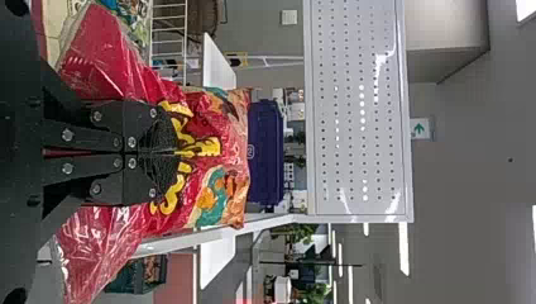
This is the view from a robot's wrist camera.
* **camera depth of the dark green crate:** 174 cm
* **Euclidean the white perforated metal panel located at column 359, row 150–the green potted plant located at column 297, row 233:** 826 cm
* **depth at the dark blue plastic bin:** 139 cm
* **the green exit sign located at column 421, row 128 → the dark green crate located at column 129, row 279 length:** 303 cm
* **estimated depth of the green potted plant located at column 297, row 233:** 835 cm
